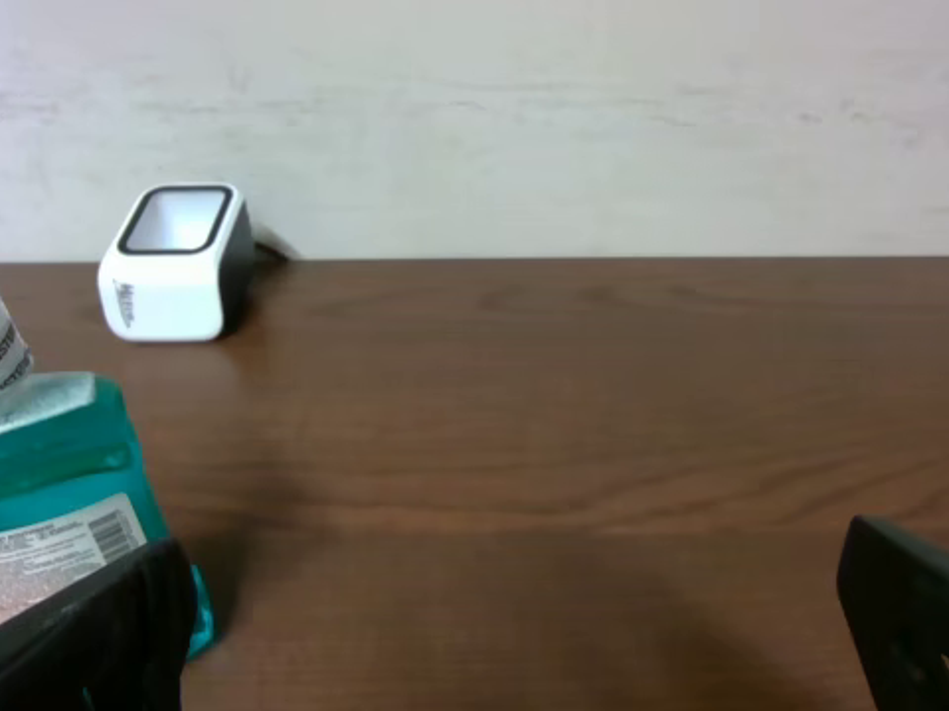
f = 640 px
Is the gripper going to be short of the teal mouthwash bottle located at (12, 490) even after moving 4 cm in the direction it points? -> Yes
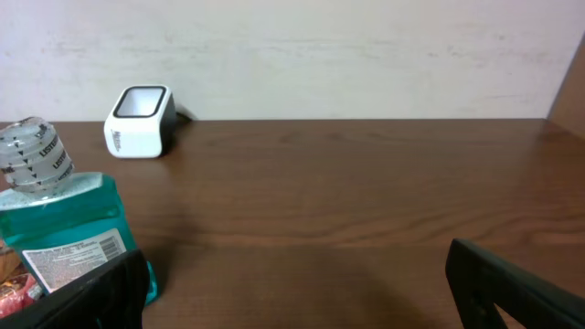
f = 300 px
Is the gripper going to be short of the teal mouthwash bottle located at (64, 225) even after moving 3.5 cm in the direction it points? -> Yes
